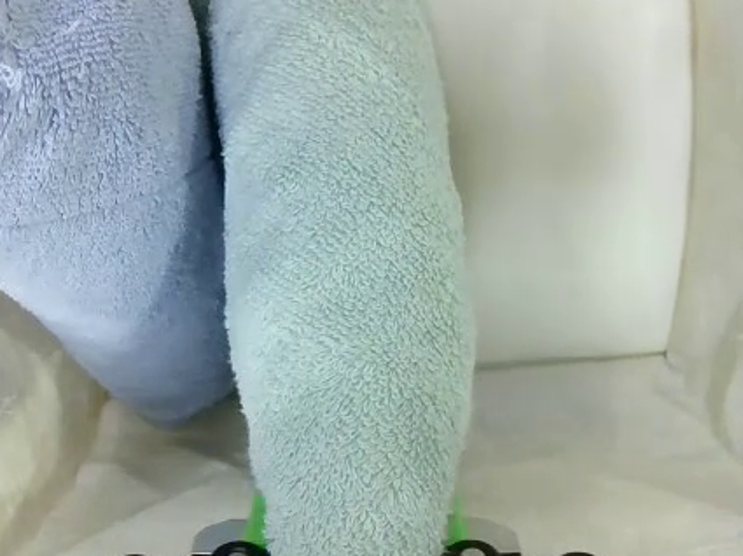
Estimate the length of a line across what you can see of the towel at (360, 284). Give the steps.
Actual size: about 4.8 cm
Opposite edges: (228, 297), (465, 275)
Apparent size = sqrt((465 - 228)^2 + (297 - 275)^2) = 238 px
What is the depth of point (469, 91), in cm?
22.2
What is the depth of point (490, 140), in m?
0.23
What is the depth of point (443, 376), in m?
0.12
